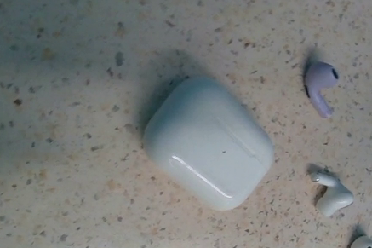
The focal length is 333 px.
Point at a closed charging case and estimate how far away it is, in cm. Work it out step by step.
Position in the image: (208, 143)
Edges: (162, 103), (259, 181)
Apparent size = sqrt((259 - 162)^2 + (181 - 103)^2) = 124 px
Actual size: about 5.7 cm
Distance = focal length * actual size / apparent size = 333 * 5.7 / 124 = 15.3 cm
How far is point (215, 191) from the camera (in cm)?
14.7
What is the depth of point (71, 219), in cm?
14.0
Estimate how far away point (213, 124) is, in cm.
13.9
